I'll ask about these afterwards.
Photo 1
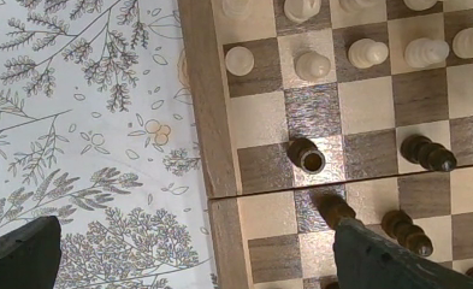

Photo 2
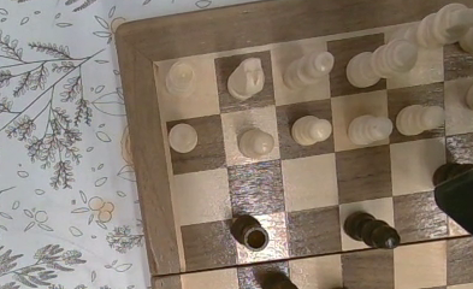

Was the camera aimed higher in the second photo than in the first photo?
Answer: yes
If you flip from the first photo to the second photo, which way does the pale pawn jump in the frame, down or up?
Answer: down
